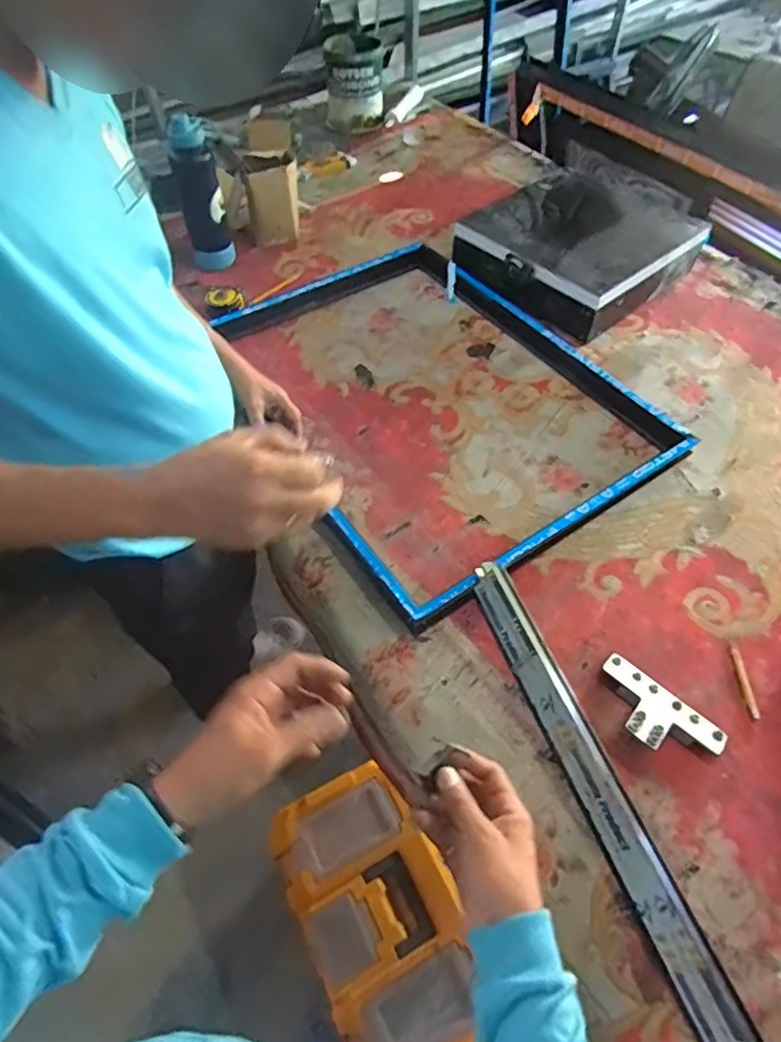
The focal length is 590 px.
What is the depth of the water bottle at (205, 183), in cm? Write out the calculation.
Edges: (179, 112), (220, 271)
Actual size ≈ 33.8 cm
Size in the image = √((220 − 179)² + (271 − 112)²) = 164 px
Depth = focal length × actual size ÷ size in the image = 590 × 33.8 ÷ 164 = 121.6 cm
